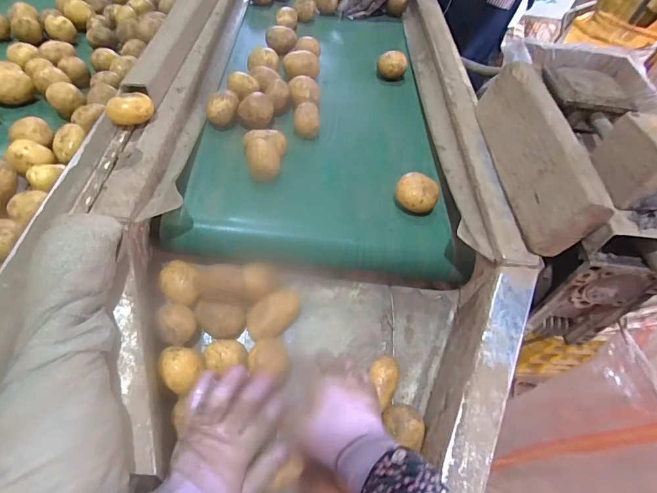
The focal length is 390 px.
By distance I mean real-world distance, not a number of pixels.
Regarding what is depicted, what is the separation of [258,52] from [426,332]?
0.54m

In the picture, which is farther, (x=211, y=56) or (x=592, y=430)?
(x=592, y=430)

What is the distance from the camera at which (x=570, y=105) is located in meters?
0.51

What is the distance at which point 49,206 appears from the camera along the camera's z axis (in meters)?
0.39

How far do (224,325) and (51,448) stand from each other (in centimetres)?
21.6

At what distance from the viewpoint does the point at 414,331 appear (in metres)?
0.53

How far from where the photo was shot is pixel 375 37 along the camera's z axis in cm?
86.7

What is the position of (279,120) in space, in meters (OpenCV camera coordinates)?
(-0.083, -0.206, 0.629)

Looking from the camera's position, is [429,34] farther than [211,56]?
Yes

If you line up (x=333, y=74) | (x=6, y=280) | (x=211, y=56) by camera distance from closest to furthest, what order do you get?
(x=6, y=280)
(x=211, y=56)
(x=333, y=74)

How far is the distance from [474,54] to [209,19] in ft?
2.53

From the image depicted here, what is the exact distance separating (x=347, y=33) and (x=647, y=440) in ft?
3.13

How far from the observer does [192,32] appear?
629 millimetres

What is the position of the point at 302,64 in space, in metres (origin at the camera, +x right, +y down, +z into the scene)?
(-0.048, -0.320, 0.681)

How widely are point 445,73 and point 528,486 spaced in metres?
0.89

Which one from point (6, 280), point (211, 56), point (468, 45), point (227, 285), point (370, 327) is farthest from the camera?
point (468, 45)

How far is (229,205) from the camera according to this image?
506mm

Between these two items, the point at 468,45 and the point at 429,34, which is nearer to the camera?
the point at 429,34

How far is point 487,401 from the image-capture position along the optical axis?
1.310 feet

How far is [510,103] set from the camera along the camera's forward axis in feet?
1.77

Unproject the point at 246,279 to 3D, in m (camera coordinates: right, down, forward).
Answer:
(-0.104, 0.042, 0.477)

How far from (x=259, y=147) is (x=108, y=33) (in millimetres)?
446

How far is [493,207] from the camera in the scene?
48.6cm
